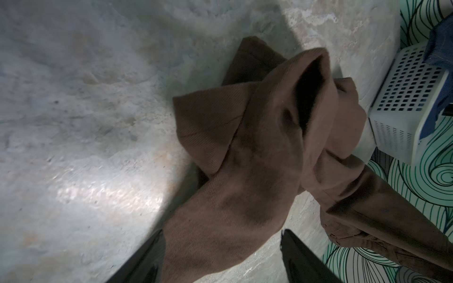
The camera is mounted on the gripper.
**State the lateral offset of the brown cloth at [245, 171] with respect to the gripper tips. (in cm) Round it.**
right 2

**how far forward must the claw go to be level with the brown cloth at [245, 171]
(in cm) Round it. Digits only.**
5

